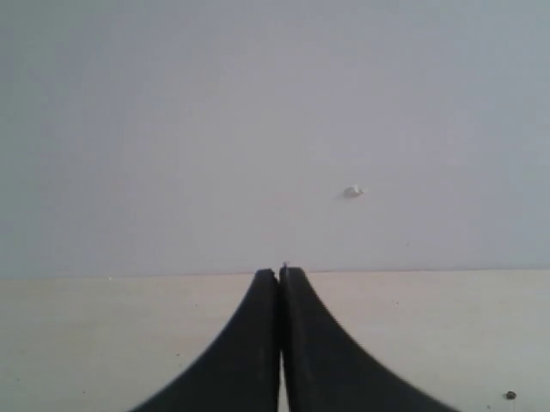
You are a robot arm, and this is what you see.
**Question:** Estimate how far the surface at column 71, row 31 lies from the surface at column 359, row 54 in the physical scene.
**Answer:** Looks like 32.2 cm.

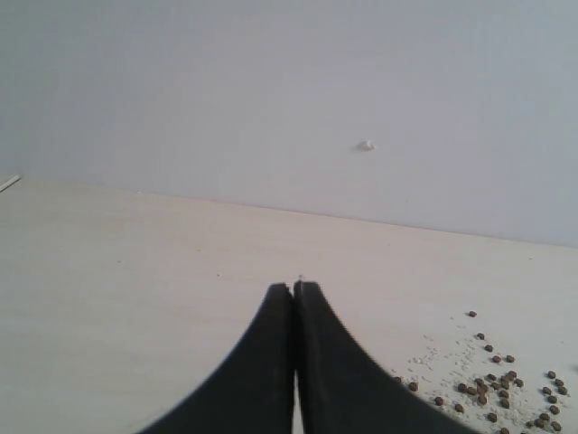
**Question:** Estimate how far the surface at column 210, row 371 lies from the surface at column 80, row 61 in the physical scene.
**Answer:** Looks like 46.3 cm.

